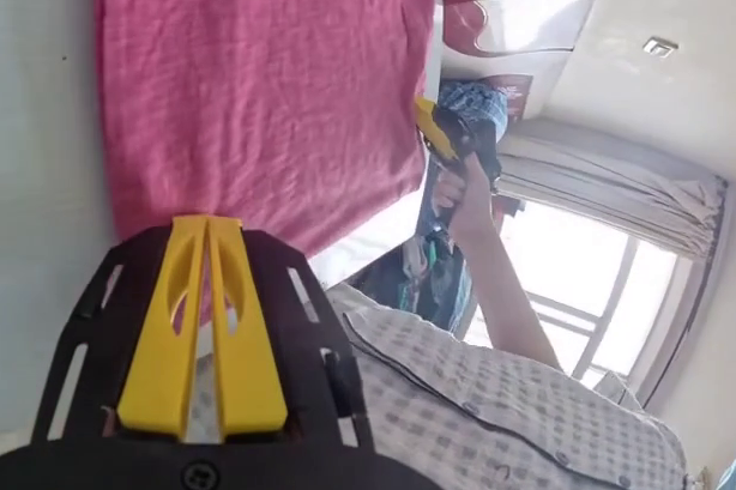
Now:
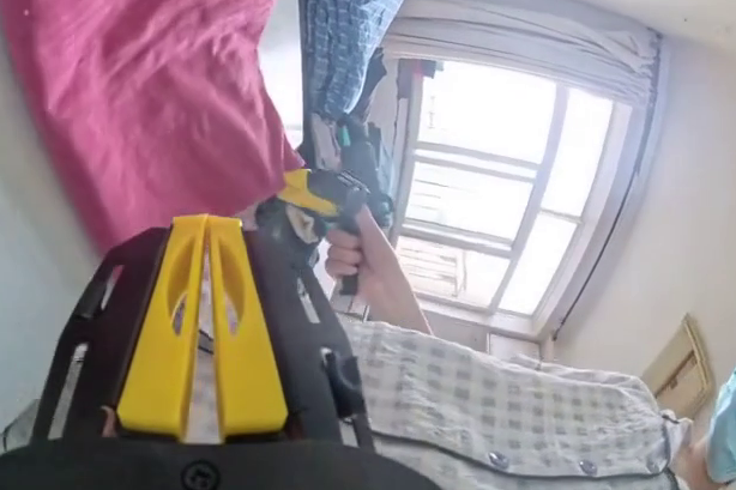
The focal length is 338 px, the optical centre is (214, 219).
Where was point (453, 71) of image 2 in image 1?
[533, 212]
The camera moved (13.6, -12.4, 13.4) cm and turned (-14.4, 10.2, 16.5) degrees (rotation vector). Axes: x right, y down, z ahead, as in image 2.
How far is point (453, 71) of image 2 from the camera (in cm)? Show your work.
In image 1: (533, 212)
Lens distortion: too large to triangulate
Depth ≈ 254.2 cm
